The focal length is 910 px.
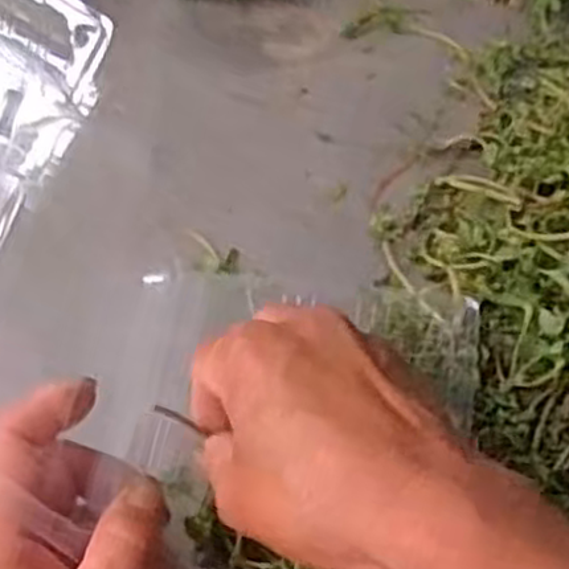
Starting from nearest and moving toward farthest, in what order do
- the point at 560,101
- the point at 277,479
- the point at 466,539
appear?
the point at 466,539 → the point at 277,479 → the point at 560,101

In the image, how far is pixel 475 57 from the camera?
0.530 meters

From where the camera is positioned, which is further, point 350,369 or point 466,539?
point 350,369

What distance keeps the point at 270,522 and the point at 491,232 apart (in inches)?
9.01

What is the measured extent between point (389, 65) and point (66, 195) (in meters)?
0.198

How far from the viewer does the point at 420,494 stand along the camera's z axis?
0.241 m

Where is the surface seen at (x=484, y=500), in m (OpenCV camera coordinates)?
(0.053, 0.058, 0.242)

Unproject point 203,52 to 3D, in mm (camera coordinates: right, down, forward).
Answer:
(-47, -129, 540)

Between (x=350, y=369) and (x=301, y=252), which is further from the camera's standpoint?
(x=301, y=252)

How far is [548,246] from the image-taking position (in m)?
0.431

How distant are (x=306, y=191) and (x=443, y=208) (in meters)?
0.069

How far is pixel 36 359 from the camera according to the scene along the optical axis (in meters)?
0.430

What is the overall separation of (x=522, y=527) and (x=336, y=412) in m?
0.060

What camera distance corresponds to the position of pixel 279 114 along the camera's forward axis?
0.508m

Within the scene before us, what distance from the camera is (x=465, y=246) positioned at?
44.2 cm

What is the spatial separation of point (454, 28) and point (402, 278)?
182 mm

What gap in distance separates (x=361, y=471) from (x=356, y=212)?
0.756 feet

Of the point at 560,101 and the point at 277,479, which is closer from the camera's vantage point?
the point at 277,479

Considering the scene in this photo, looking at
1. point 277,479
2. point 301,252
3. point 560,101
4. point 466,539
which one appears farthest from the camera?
point 560,101

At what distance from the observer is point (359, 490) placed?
0.807ft

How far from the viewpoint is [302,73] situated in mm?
528

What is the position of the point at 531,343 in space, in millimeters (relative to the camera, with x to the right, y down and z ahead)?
(105, 26, 397)

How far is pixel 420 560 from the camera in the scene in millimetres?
234
